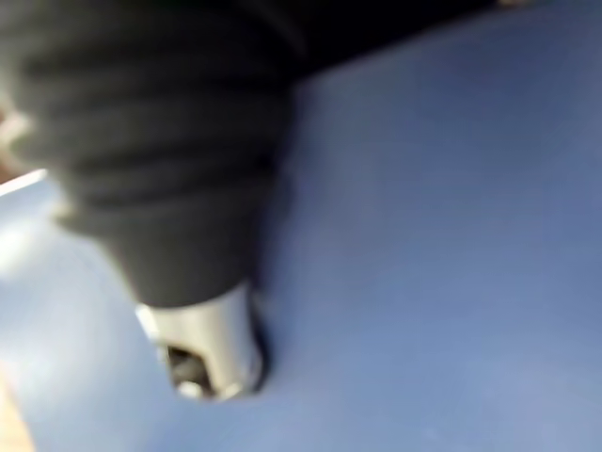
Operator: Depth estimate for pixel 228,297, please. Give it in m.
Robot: 0.122 m
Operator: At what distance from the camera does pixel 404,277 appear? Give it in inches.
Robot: 4.8 in
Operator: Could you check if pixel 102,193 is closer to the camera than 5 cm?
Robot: no
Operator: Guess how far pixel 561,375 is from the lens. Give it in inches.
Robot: 2.4 in
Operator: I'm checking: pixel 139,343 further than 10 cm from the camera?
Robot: yes
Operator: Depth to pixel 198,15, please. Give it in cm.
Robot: 5.0 cm
